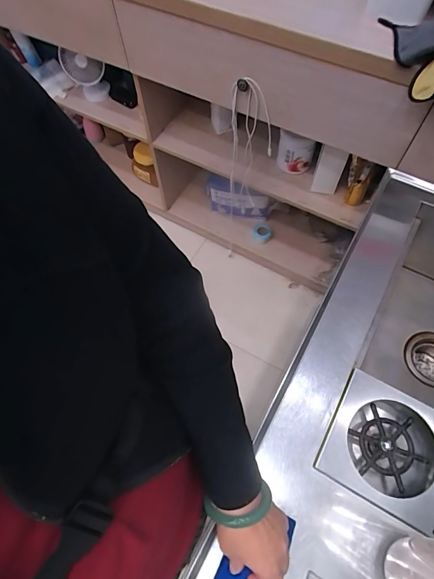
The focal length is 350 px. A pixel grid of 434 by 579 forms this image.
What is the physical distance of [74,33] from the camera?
924 millimetres

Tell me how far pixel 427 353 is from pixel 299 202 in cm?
53.1

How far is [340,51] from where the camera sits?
1.950ft

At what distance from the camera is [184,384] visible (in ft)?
1.07

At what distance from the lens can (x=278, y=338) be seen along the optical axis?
139.7cm

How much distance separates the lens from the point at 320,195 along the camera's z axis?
1.01 metres

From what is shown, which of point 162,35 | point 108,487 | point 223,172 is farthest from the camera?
point 223,172

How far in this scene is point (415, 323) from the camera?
0.74m

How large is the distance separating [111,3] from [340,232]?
3.066ft

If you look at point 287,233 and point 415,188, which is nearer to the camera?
point 415,188

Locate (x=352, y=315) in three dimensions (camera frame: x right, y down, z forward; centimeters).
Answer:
(20.3, 3.9, 52.9)

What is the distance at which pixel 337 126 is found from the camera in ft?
2.46

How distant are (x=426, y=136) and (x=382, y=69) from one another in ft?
0.59

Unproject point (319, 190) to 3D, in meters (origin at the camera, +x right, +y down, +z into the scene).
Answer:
(0.293, -0.283, 1.012)

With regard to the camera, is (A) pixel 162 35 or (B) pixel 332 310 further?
(A) pixel 162 35

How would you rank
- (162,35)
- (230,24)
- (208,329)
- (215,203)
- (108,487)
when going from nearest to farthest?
1. (108,487)
2. (208,329)
3. (230,24)
4. (162,35)
5. (215,203)

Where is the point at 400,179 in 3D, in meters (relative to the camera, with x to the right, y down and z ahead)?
(0.322, -0.193, 0.622)

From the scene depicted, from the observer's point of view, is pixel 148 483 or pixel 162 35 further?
pixel 162 35

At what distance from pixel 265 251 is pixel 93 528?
1178 mm

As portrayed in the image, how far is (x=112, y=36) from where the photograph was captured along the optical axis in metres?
0.86

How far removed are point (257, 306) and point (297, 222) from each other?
364mm

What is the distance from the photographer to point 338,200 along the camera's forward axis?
1.00m

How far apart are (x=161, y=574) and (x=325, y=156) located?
0.91m
